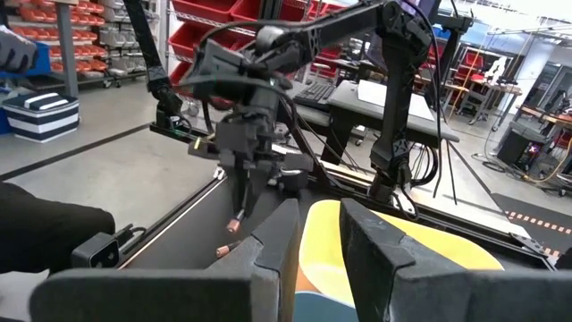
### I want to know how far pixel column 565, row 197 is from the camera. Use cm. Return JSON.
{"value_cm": 358.2}

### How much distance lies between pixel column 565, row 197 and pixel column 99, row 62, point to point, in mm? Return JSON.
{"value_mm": 6130}

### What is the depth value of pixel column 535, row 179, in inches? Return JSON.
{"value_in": 155.8}

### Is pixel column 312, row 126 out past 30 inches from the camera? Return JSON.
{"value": true}

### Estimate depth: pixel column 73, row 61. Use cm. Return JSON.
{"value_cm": 283.5}

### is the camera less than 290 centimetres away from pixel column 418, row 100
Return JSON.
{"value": true}

